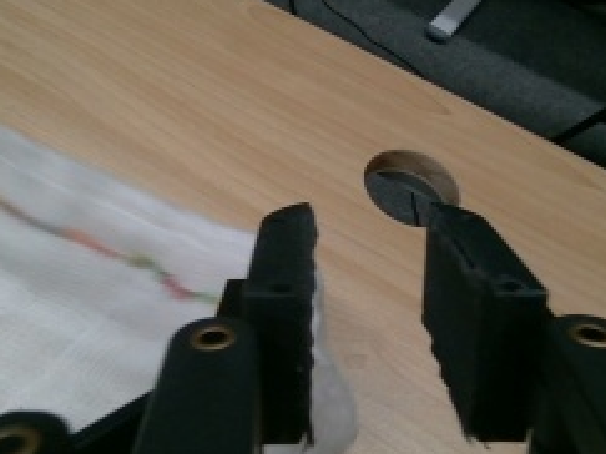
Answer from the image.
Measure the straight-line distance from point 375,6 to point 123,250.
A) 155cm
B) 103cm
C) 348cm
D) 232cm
A
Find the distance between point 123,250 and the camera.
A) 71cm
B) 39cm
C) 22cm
C
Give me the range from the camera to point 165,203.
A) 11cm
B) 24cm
B
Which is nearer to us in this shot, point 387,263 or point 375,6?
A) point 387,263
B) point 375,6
A
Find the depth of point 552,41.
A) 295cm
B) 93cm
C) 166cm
C
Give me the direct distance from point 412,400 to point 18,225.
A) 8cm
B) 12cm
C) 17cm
C
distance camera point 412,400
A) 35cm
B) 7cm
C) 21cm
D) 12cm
C
